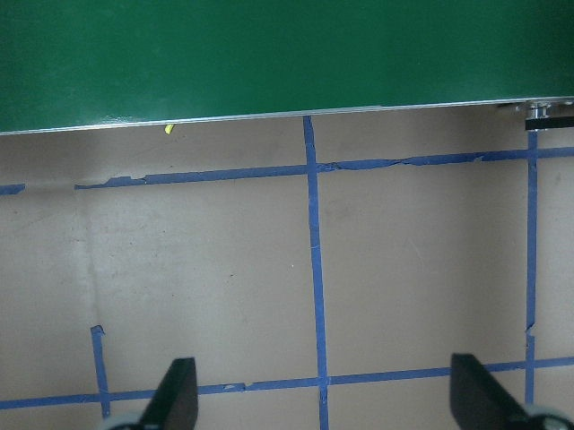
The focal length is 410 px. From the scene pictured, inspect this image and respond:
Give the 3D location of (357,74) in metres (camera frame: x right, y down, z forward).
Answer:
(0.058, -0.122, 0.363)

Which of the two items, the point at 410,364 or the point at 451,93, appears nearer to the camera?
the point at 451,93

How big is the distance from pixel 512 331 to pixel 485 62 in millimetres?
301

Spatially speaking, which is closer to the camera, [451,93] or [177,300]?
[451,93]

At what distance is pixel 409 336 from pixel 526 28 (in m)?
0.331

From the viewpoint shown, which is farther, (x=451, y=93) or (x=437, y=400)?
(x=437, y=400)

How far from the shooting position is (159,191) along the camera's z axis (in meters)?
0.444

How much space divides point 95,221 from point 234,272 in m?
0.159

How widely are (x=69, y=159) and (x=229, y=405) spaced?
325 mm

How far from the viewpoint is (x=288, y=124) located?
440 millimetres

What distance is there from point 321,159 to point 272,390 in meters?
0.269

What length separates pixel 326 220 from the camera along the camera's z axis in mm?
454

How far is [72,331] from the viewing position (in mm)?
461

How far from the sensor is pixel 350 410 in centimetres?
48.1

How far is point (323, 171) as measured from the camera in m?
0.447

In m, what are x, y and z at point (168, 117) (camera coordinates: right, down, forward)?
(-0.107, -0.084, 0.362)

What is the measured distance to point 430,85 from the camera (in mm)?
366

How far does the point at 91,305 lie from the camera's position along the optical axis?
0.458 m

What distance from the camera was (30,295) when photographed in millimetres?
455

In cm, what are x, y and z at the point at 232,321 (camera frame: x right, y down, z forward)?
(-6.5, 12.0, 46.4)

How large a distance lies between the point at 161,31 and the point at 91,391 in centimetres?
39.4
